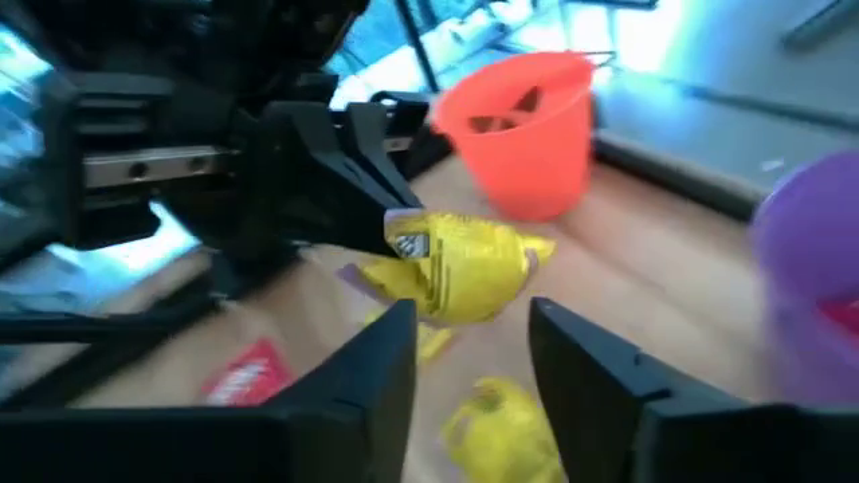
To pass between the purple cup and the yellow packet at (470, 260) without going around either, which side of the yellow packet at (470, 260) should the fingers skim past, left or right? Right
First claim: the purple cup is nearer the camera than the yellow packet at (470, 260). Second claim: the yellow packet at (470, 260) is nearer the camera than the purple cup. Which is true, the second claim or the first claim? The second claim
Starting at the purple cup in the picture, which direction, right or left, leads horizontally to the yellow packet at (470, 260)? Left
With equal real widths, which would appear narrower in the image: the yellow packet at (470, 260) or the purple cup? The purple cup
